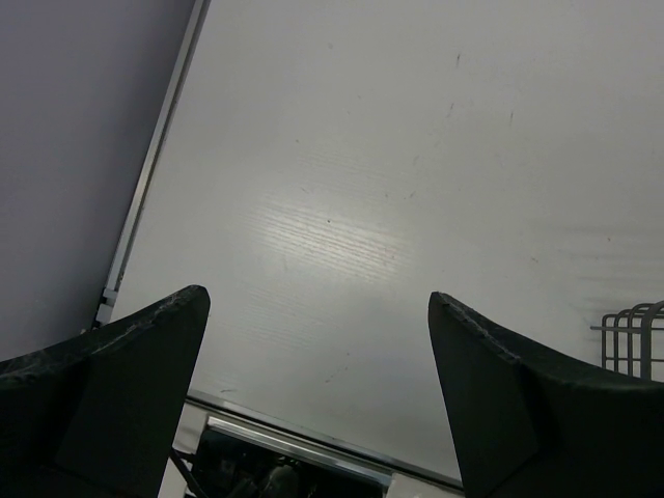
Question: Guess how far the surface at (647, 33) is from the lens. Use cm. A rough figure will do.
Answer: 42

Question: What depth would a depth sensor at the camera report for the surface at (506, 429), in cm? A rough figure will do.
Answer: 8

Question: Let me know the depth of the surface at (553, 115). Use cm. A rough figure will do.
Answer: 43

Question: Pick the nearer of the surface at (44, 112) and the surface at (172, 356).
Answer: surface at (172, 356)

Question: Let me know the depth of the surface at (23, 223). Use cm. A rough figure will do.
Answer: 38

